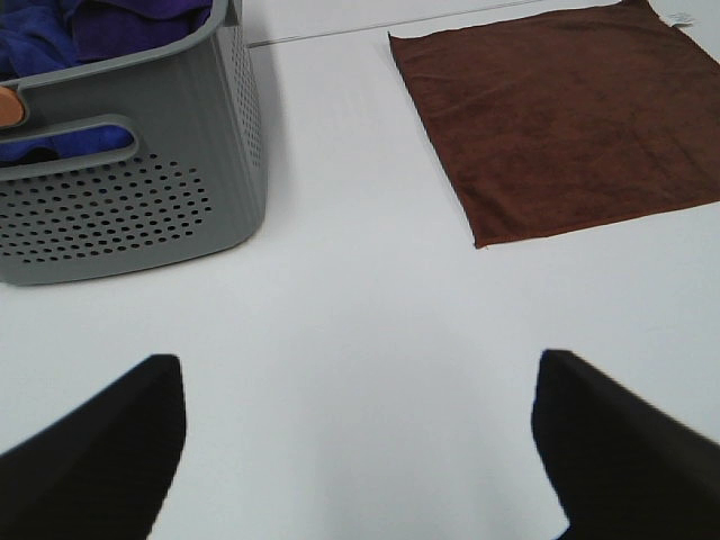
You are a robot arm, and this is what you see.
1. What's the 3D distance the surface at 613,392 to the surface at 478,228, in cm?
38.2
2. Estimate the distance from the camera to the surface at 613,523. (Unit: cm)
9.0
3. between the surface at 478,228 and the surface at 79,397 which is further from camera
surface at 478,228
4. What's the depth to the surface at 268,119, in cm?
58.9
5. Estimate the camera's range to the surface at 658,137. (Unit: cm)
53.5
